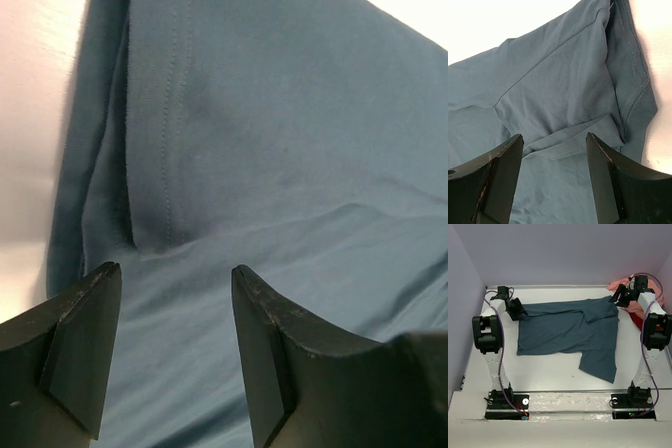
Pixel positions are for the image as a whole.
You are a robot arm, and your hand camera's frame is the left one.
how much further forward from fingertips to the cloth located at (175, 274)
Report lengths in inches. 0.6 inches
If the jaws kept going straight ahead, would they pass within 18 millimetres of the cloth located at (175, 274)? no
